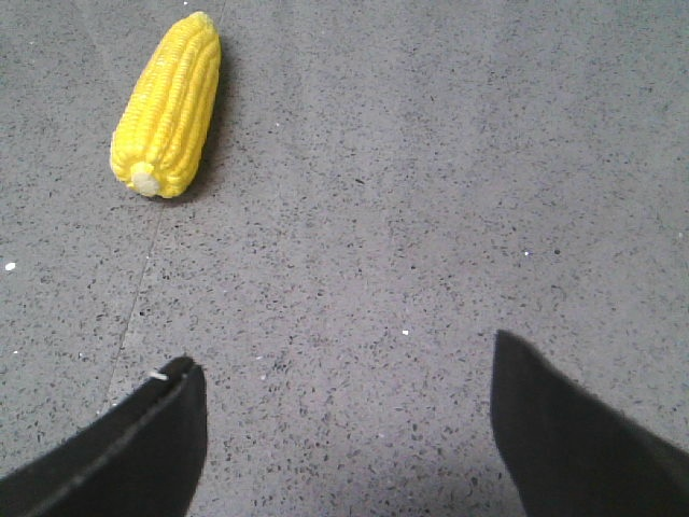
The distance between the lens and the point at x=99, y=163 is 360 millimeters.
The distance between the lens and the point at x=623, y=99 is 379 millimeters.
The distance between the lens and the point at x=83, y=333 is 282 millimeters.
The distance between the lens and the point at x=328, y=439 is 245 millimeters.
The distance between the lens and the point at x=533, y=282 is 291 millimeters.
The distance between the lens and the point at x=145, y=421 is 86 millimeters.
